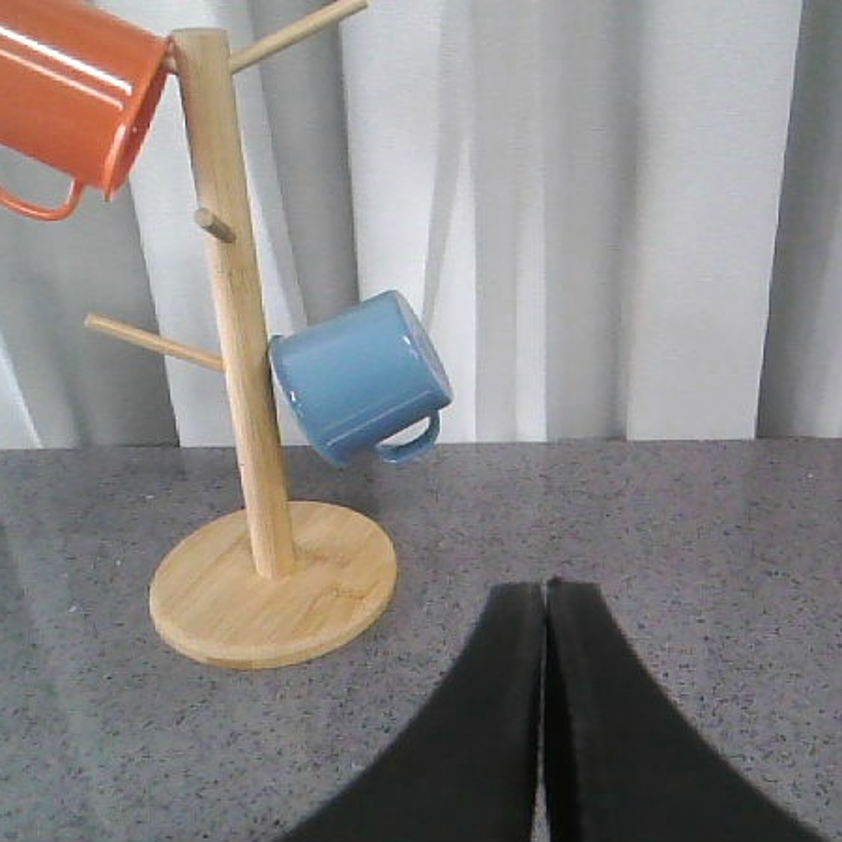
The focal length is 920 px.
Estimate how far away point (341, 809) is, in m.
0.067
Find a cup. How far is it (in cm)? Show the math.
Location: (362, 375)
Opposite edges: (297, 416), (438, 359)
Size in pixels = sqrt((438 - 297)**2 + (416 - 359)**2) = 152 px
True size ~ 7.4 cm
Depth = focal length * true size / size in pixels = 920 * 7.4 / 152 = 44.8 cm
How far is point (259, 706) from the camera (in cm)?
45.0
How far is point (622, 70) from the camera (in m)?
0.556
